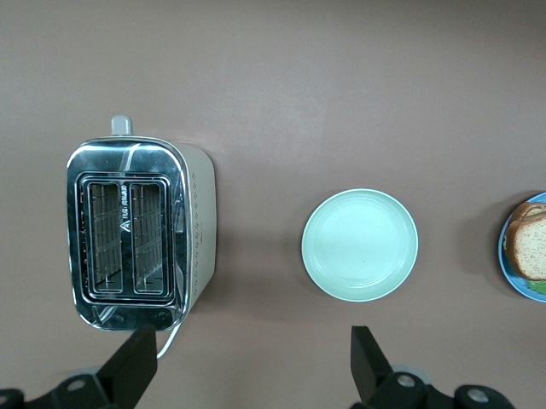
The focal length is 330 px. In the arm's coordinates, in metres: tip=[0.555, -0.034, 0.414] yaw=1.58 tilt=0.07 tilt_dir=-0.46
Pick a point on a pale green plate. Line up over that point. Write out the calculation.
Pale green plate: pixel (359, 242)
Where the gripper would land: (277, 207)
Error right in the picture ≈ 0.143 m
Error up in the picture ≈ -0.064 m
Picture right, in the arm's axes = (cos(yaw), sin(yaw)) = (cos(1.58), sin(1.58)) = (-0.009, 1.000)
Picture up, in the arm's axes = (-sin(yaw), cos(yaw)) = (-1.000, -0.009)
Move = error right * picture right + error up * picture up = 0.143 * (-0.009, 1.000) + (-0.064) * (-1.000, -0.009) = (0.063, 0.144) m
New position = tip + move = (0.555, -0.034) + (0.063, 0.144) = (0.618, 0.110) m
Distance to move = sqrt(0.063^2 + 0.144^2) = 0.157 m
Already lined up (within 0.02 m)? 0.157 >= 0.02, so no
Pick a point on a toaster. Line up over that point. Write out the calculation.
Toaster: pixel (141, 192)
Where the gripper would land: (277, 207)
Error right in the picture ≈ -0.172 m
Error up in the picture ≈ 0.047 m
Picture right, in the arm's axes = (cos(yaw), sin(yaw)) = (cos(1.58), sin(1.58)) = (-0.009, 1.000)
Picture up, in the arm's axes = (-sin(yaw), cos(yaw)) = (-1.000, -0.009)
Move = error right * picture right + error up * picture up = -0.172 * (-0.009, 1.000) + 0.047 * (-1.000, -0.009) = (-0.045, -0.172) m
New position = tip + move = (0.555, -0.034) + (-0.045, -0.172) = (0.510, -0.206) m
Distance to move = sqrt((-0.045)^2 + (-0.172)^2) = 0.178 m
Already lined up (within 0.02 m)? 0.178 >= 0.02, so no
